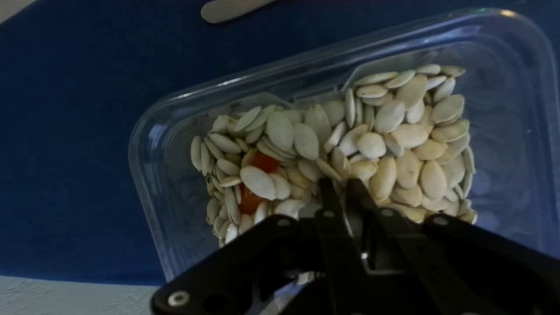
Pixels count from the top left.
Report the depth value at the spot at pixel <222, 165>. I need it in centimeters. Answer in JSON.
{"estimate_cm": 17.5}
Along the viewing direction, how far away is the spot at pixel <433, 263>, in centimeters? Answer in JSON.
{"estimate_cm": 9.1}
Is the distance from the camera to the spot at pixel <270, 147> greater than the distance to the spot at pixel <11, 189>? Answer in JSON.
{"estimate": false}
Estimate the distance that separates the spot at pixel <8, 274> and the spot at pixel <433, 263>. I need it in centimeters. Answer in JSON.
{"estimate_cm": 32.7}
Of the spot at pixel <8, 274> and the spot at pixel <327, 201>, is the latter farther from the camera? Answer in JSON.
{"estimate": false}
